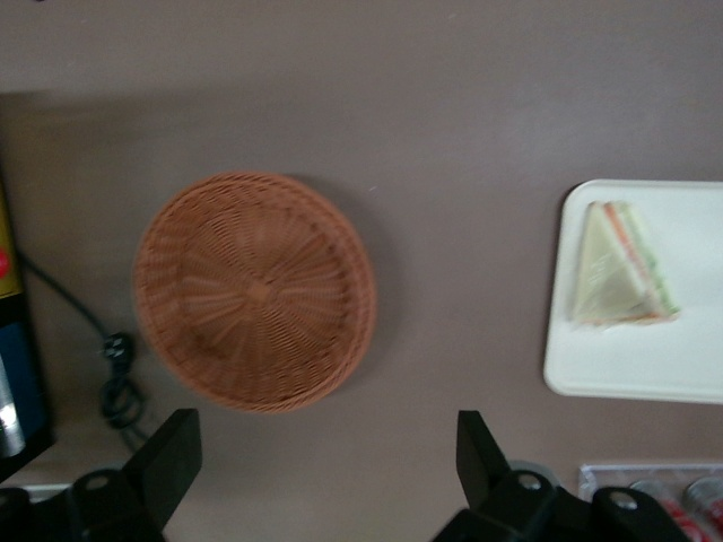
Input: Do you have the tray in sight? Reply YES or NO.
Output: YES
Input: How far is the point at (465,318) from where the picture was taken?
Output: The point at (465,318) sits about 552 mm away.
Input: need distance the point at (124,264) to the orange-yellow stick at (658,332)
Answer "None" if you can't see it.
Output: None
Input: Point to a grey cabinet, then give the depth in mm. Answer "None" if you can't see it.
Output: None
